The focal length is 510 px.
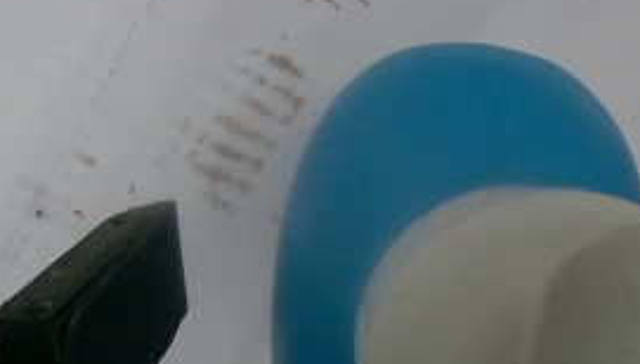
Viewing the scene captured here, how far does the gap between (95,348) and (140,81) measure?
176 millimetres

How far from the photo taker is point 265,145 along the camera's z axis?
0.743ft

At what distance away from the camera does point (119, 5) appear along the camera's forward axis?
0.735 ft

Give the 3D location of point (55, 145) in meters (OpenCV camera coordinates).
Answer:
(-0.115, -0.016, 0.228)

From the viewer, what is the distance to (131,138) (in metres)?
0.227

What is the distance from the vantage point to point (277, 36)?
8.80 inches

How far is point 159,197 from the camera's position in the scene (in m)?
0.229

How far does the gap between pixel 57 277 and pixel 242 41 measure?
169mm

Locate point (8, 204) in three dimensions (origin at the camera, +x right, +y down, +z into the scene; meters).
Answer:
(-0.137, 0.010, 0.231)

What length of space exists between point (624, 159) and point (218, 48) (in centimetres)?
18.3

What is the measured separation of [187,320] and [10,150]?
0.107m

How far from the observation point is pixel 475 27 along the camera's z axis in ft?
0.727

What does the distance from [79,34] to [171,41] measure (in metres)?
0.039

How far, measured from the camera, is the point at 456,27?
22.2cm

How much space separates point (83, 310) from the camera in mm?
66

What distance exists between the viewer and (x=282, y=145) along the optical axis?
0.742ft

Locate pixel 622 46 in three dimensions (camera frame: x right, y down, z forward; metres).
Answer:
(0.134, -0.060, 0.221)

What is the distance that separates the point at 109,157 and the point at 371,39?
0.125m
